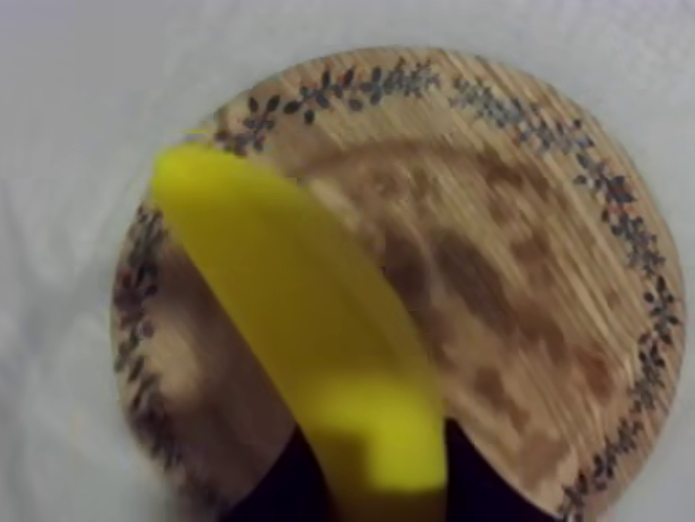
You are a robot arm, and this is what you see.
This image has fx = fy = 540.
depth of the board at (551, 278): 27.1 cm
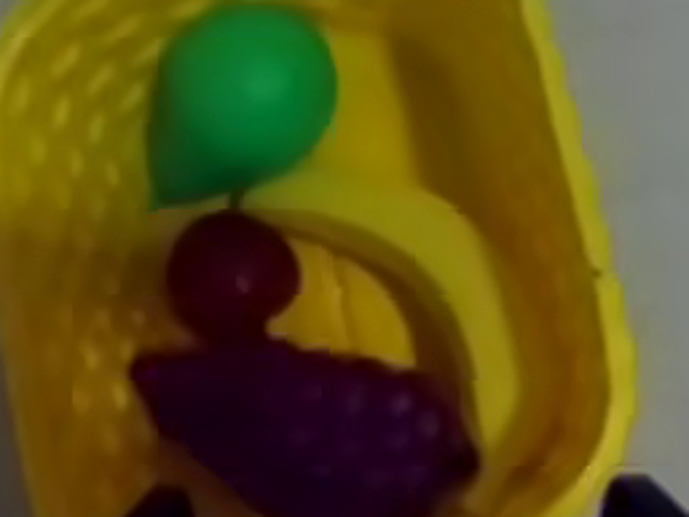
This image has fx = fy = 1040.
depth of the yellow banana at (414, 269): 38.3 cm
